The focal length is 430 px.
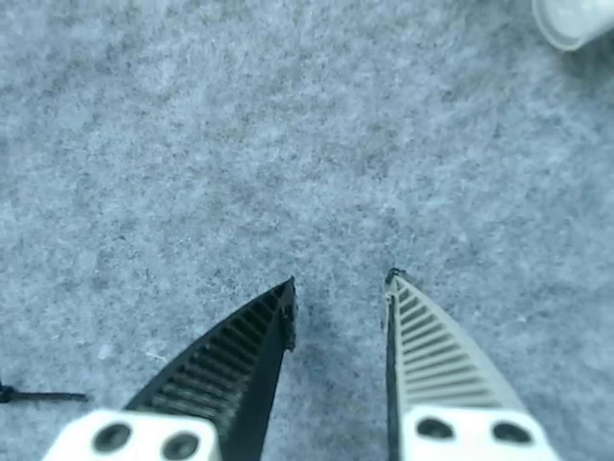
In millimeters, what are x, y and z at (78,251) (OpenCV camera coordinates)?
(-80, 7, 154)

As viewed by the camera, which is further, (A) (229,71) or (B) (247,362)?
(A) (229,71)

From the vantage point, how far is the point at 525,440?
0.249 feet

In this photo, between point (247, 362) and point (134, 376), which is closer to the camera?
point (247, 362)

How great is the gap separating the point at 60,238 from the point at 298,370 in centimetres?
9.6

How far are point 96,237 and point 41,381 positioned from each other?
56 millimetres

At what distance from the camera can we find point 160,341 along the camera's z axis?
149mm

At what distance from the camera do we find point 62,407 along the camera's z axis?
0.15 metres

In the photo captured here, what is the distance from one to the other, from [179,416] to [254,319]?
0.120 ft

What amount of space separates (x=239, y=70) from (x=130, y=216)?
6.3cm

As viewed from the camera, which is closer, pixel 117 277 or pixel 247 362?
pixel 247 362

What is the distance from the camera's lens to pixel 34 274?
0.16 metres

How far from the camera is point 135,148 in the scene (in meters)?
0.15

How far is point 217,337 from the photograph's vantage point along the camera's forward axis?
0.11m

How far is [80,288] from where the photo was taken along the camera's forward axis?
0.15 metres

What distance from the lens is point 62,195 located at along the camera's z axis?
0.16m

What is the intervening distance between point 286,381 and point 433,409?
0.231 ft

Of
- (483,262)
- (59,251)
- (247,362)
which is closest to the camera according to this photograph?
(247,362)

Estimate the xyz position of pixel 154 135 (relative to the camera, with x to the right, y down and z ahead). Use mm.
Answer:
(-52, -33, 151)

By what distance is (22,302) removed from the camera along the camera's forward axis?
157mm

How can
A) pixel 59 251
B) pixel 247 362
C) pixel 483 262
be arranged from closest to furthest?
pixel 247 362 → pixel 483 262 → pixel 59 251

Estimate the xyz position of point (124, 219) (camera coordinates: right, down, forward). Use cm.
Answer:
(-6.3, -0.4, 15.2)

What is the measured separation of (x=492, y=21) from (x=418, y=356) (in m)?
0.10
